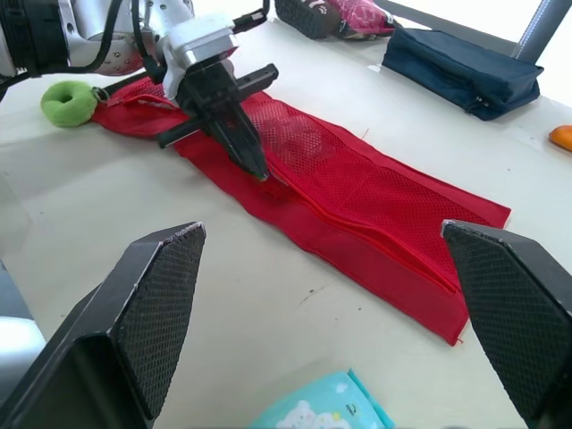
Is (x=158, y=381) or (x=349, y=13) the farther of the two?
(x=349, y=13)

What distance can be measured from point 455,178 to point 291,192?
20.2 centimetres

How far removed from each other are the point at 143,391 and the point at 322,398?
157 mm

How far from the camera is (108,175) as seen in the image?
0.332 m

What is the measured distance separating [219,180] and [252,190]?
3.5 cm

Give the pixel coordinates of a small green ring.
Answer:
(72, 100)

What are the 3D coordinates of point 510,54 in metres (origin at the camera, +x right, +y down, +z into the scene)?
(0.478, -0.340, 0.744)

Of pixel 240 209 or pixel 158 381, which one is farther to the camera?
pixel 240 209

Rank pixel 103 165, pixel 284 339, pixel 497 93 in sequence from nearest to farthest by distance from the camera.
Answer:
1. pixel 284 339
2. pixel 103 165
3. pixel 497 93

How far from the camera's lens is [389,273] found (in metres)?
0.280

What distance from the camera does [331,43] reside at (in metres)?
0.678

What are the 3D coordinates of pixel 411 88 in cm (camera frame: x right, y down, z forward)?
(20.5, -20.6, 57.8)

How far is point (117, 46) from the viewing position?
1.077 ft

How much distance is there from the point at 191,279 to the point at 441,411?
0.650 feet

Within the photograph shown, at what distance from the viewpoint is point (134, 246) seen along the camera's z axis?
76mm

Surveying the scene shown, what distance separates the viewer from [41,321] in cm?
22.6

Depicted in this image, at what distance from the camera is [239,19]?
0.281m

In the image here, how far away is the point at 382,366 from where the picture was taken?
0.749 ft
